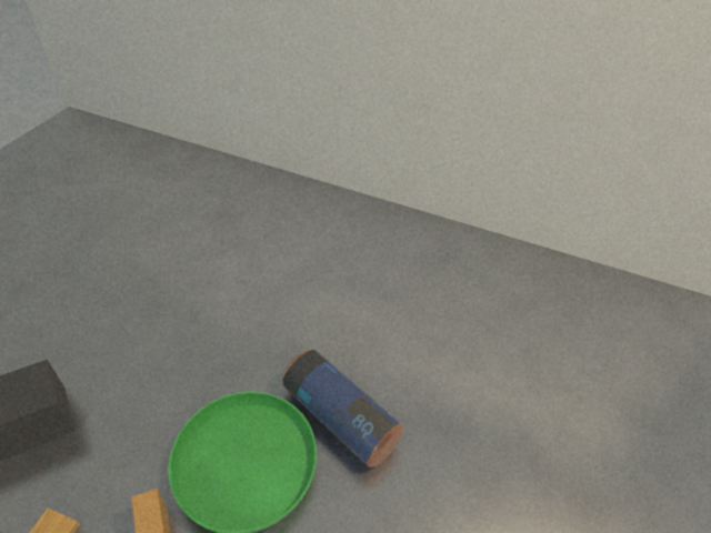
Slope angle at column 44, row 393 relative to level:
0 deg
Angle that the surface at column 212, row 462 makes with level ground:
0 deg
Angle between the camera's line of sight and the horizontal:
46 deg
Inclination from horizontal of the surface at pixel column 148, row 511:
0 deg
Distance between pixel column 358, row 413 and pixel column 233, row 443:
0.13 m
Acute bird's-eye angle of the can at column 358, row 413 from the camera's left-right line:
43 deg
